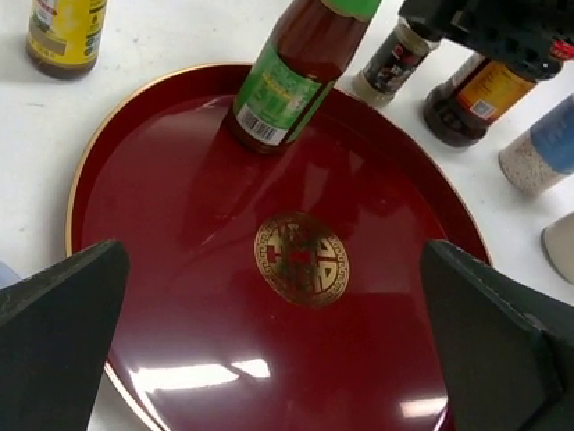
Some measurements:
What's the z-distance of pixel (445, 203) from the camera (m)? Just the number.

0.437

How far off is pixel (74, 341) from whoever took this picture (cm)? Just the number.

11.6

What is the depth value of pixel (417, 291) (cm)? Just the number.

39.4

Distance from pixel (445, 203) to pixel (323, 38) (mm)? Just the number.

192

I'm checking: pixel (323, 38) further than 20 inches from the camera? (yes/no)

No.

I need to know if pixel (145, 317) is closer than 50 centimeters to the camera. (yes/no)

Yes.

